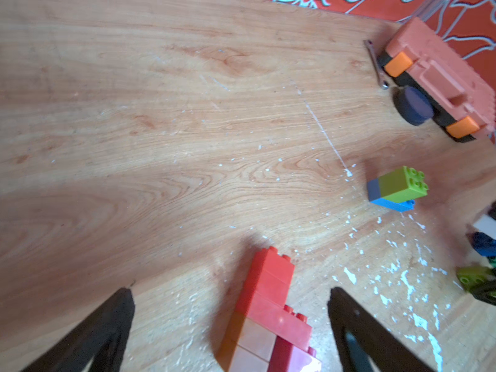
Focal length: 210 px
<question>Which direction in the picture, right or left, would the green brick at <403, 185> travel if it were pushed directly toward the gripper?
A) left B) right</question>
<answer>A</answer>
<question>Assuming x increases rightward, does the green brick at <403, 185> have a smaller x-coordinate than the image's centre pixel?
A) yes B) no</question>
<answer>B</answer>
